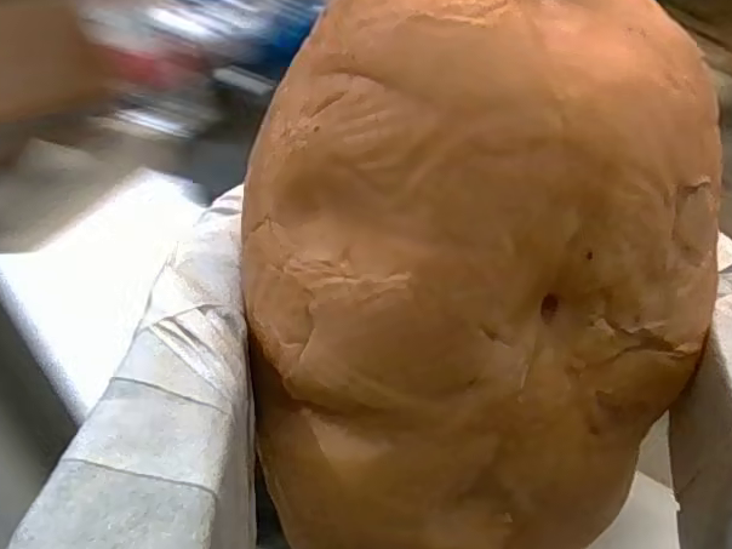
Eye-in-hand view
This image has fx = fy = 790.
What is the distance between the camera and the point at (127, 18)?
71.9 cm
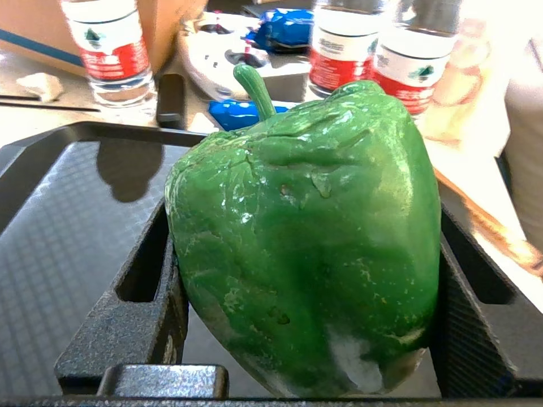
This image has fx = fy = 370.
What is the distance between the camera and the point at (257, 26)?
44.4 cm
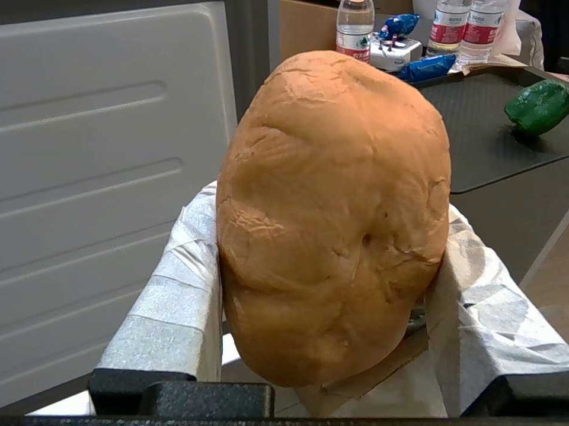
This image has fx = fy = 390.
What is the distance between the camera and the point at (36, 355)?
31.5 cm
